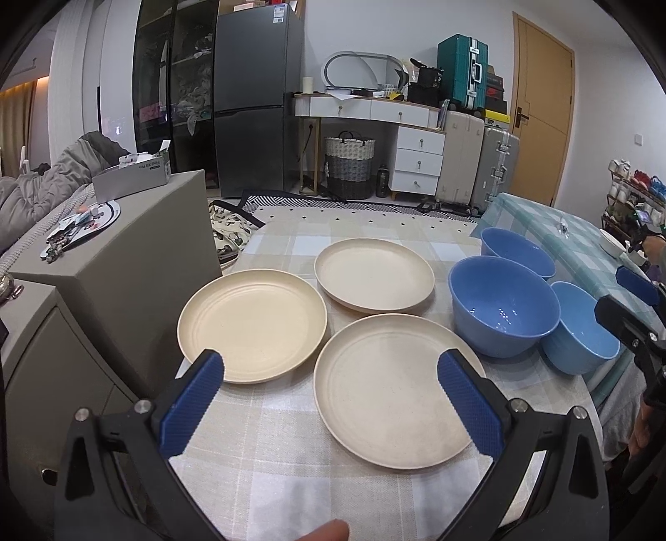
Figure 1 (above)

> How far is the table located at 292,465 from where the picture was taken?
Depth: 0.19 m.
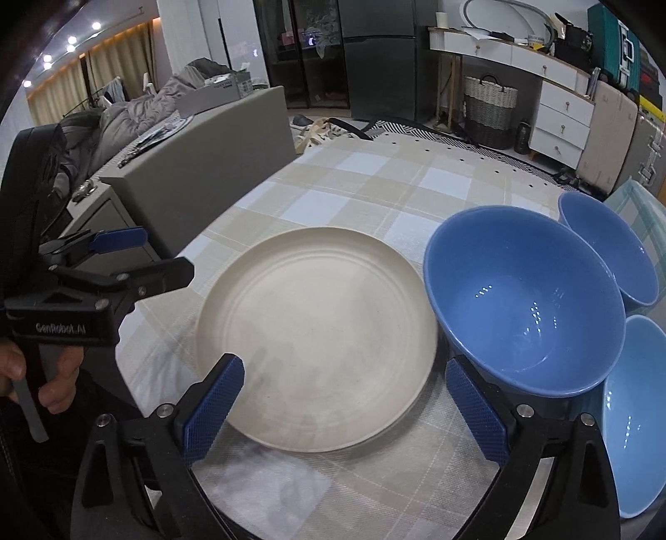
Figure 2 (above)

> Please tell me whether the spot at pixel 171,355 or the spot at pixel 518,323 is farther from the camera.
The spot at pixel 171,355 sits farther back.
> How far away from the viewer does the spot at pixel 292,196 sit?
Approximately 0.37 m.
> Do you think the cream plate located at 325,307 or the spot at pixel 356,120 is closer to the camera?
It looks like the cream plate located at 325,307 is nearer.
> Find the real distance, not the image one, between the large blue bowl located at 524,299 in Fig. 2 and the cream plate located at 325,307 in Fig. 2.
Just about 0.19 m.
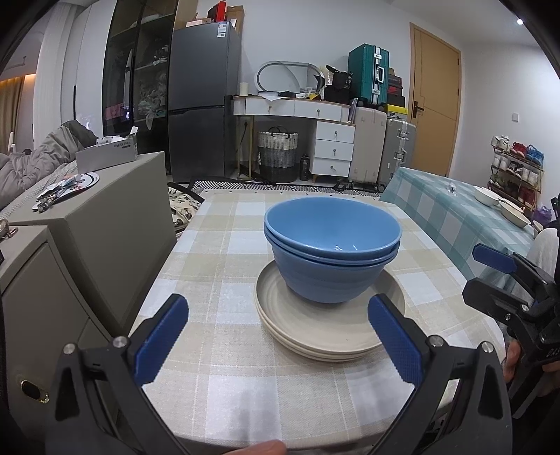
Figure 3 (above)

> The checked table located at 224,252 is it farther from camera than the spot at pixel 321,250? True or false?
True.
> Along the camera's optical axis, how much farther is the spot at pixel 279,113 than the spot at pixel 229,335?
Something like 1.28 m.
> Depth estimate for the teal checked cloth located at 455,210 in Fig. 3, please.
Estimated at 0.46 m.
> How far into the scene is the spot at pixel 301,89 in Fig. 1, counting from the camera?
Estimated at 1.46 m.
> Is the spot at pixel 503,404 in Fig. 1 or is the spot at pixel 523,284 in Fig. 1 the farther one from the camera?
The spot at pixel 523,284 in Fig. 1 is further away.
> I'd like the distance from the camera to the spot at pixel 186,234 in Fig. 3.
Maybe 0.42 m.
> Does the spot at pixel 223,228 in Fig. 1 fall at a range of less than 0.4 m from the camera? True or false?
False.
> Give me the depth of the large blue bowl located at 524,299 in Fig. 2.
Roughly 0.20 m.
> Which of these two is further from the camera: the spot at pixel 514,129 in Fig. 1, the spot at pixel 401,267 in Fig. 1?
The spot at pixel 514,129 in Fig. 1 is the farther one.
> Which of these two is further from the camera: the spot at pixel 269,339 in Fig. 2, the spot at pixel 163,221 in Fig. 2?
The spot at pixel 163,221 in Fig. 2, by depth.
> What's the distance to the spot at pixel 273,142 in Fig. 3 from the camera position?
About 1.65 m.
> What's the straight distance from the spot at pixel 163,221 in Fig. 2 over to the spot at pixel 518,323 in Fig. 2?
Best guess: 0.55 m.
